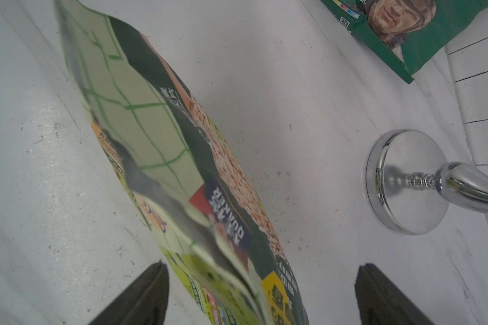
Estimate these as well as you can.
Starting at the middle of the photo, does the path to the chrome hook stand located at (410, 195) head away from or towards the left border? away from
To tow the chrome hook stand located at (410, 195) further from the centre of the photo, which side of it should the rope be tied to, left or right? right
